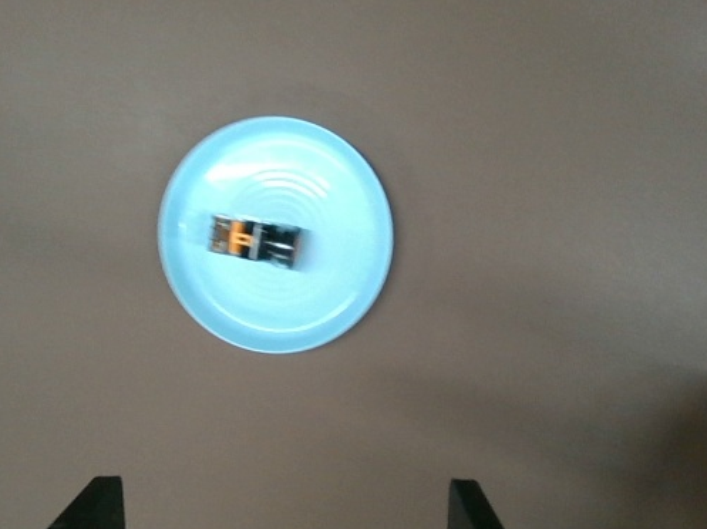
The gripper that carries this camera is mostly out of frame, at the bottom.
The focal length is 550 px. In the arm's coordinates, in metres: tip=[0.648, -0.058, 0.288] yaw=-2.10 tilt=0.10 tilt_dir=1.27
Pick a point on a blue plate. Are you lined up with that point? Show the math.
Blue plate: at (269, 169)
Spot straight below the gripper: (343, 335)
Gap right in the picture ≈ -0.055 m
Gap up in the picture ≈ 0.136 m
Picture right, in the arm's axes = (cos(yaw), sin(yaw)) = (cos(-2.10), sin(-2.10)) = (-0.505, -0.863)
Picture up, in the arm's axes = (-sin(yaw), cos(yaw)) = (0.863, -0.505)
Move = gap right · picture right + gap up · picture up = -0.055 · (-0.505, -0.863) + 0.136 · (0.863, -0.505) = (0.145, -0.021) m
New position = tip + move = (0.648, -0.058) + (0.145, -0.021) = (0.793, -0.079) m
Distance to move = √(0.145² + (-0.021)²) = 0.147 m
Lined up (within 0.02 m)? 0.147 ≥ 0.02, so no
